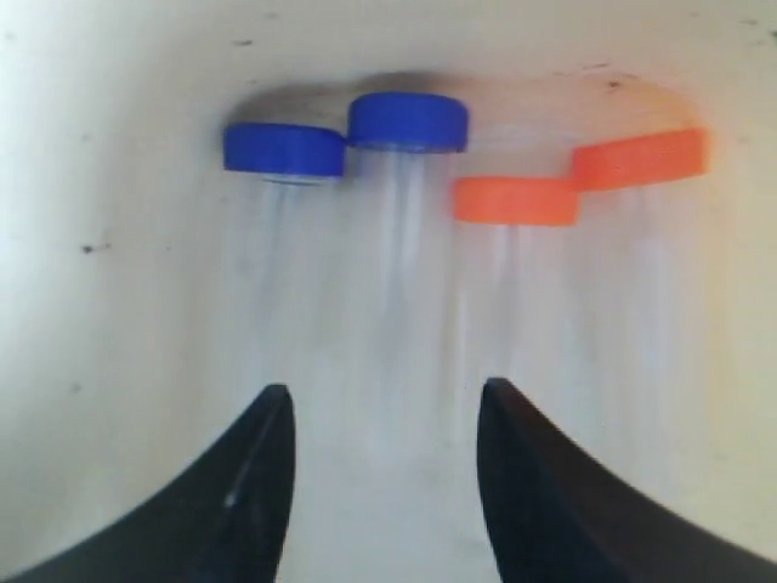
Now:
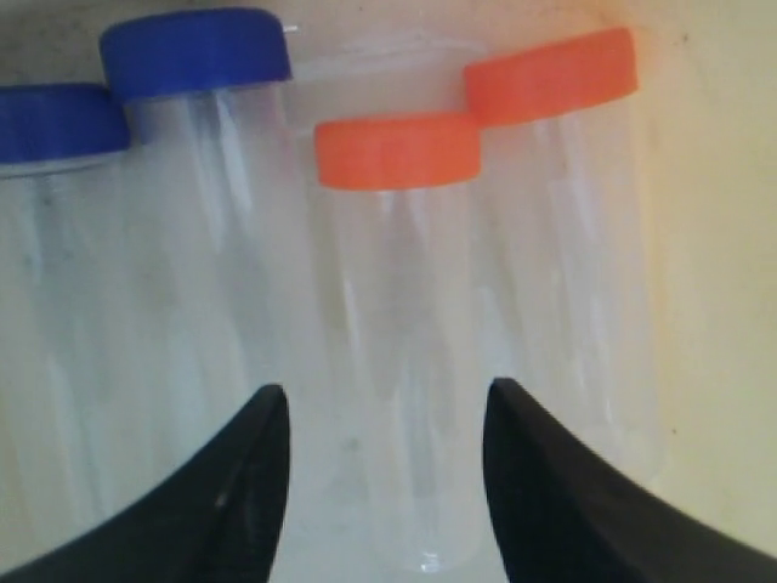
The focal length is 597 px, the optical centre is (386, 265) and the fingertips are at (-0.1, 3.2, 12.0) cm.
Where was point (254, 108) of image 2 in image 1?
[435, 168]
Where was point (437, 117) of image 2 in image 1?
[547, 180]
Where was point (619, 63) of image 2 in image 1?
[690, 153]
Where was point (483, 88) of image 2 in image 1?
[585, 163]
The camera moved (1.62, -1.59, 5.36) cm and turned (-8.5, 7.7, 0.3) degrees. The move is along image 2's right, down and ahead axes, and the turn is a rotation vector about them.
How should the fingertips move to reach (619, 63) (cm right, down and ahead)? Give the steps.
Match in image 1: (690, 153)
Lens distortion: small, but the shift is too small to rely on once the turn is undone
Estimated depth ≈ 13.6 cm
Right of the camera = (x - centre x) * depth / focal length = (619 - 386) * 13.6 / 597 = 5.3 cm
Down from the camera = (y - centre y) * depth / focal length = (63 - 265) * 13.6 / 597 = -4.6 cm
Offset = (right, down, depth) - fingertips = (5.3, -4.6, 13.6) - (-0.1, 3.2, 12.0) = (5.4, -7.8, 1.6) cm
If I closed now, would that point be between the fingertips? no
